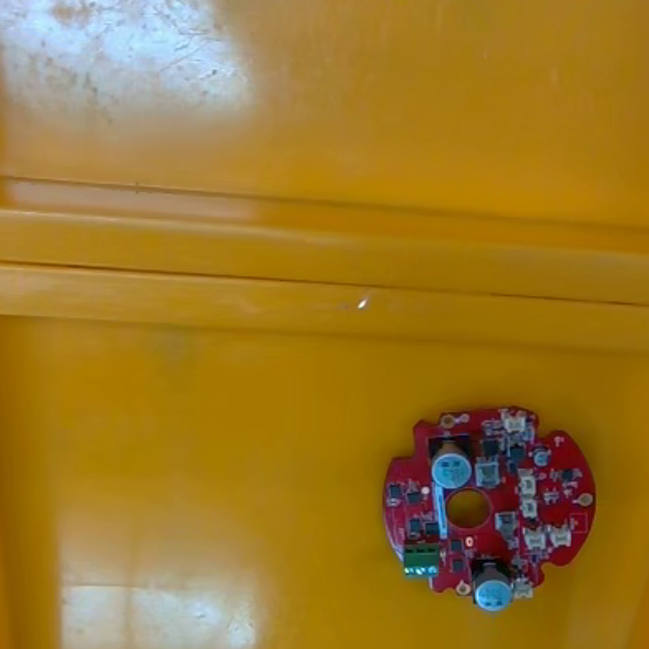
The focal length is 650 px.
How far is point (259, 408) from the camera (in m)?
0.271
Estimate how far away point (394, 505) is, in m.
0.287
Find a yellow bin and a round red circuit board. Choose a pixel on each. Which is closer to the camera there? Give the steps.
Yellow bin: pixel (211, 232), depth ≈ 18.5 cm
Round red circuit board: pixel (528, 500), depth ≈ 27.3 cm
Compare the depths: 18.5 < 27.3
Closer to the camera: yellow bin
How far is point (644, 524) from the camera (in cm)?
29.9
